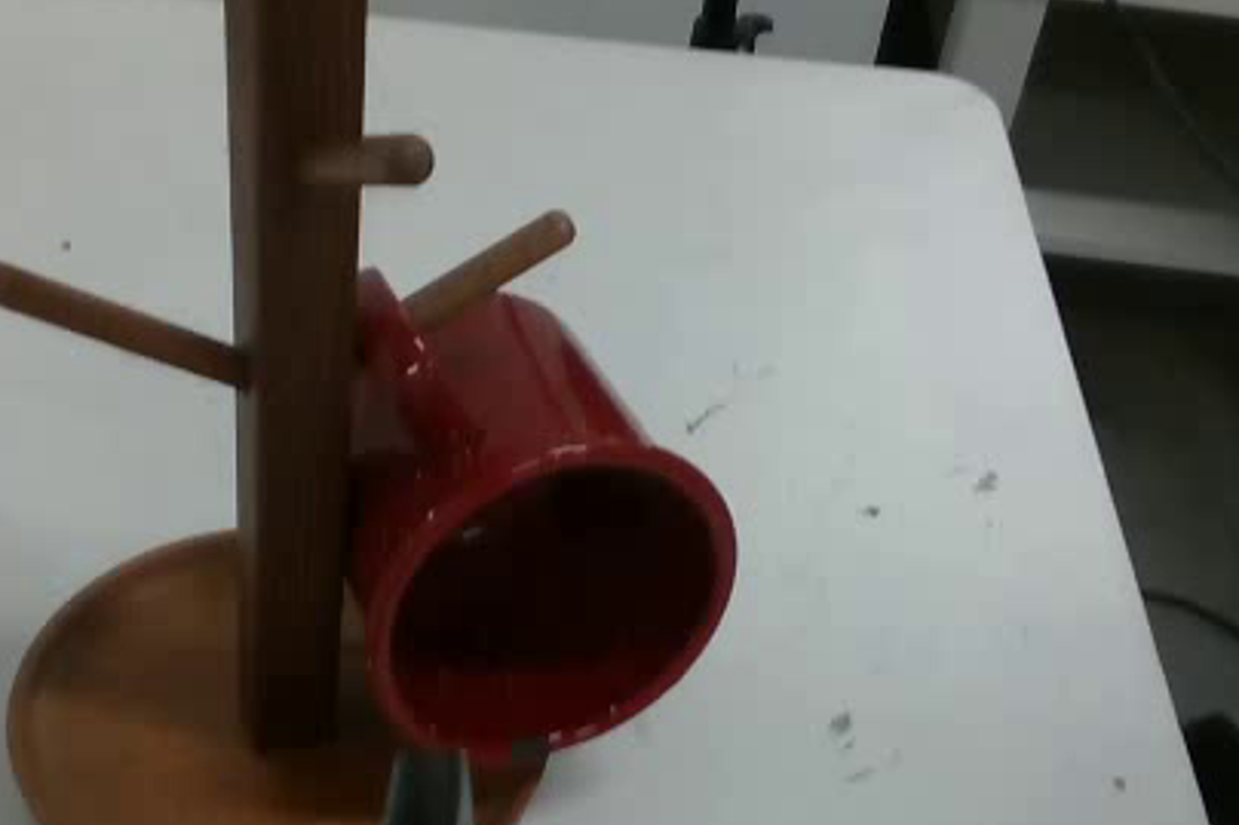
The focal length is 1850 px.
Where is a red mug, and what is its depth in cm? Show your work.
Pixel: (544, 562)
Endpoints: (542, 308), (542, 749)
Span in the image = 749 - 308 = 441 px
Physical span: about 11.7 cm
Depth = focal length * physical span / span in the image = 1850 * 11.7 / 441 = 49.1 cm
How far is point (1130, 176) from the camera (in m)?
1.44
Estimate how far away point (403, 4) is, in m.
1.24
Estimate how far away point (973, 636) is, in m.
0.59
